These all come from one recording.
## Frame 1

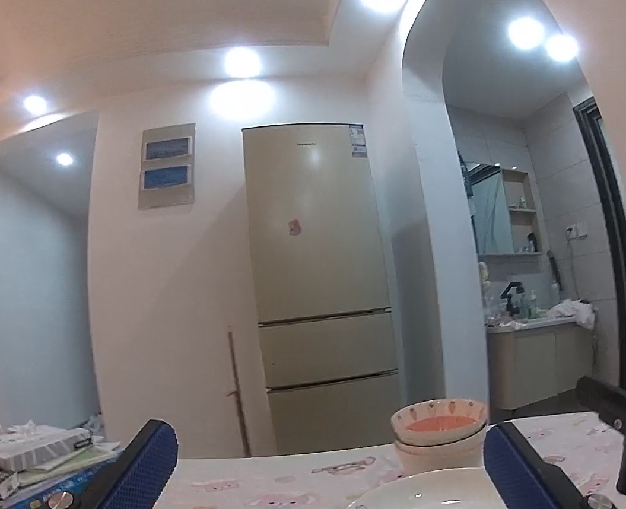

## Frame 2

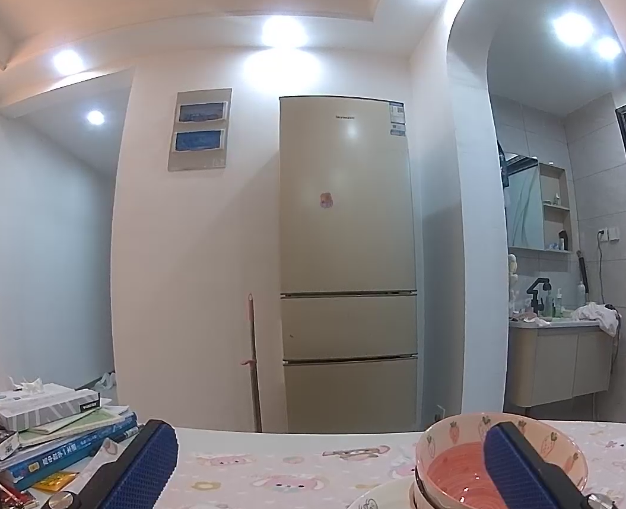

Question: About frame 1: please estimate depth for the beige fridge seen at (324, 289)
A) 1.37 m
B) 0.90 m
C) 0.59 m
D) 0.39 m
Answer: A

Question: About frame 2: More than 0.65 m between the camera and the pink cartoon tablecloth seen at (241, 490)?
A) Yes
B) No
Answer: B

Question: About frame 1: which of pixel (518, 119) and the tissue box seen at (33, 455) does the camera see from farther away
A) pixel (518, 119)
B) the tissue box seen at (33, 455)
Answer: A

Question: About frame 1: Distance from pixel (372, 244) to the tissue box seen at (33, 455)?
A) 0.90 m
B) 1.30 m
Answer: B

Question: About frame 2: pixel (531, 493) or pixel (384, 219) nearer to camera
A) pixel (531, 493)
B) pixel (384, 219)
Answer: A

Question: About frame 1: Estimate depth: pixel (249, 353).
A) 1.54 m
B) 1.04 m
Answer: A

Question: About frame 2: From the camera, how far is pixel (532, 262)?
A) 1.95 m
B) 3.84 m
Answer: A

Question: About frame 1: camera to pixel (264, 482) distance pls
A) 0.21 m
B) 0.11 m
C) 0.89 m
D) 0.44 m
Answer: D

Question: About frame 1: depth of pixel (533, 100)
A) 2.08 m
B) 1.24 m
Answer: A

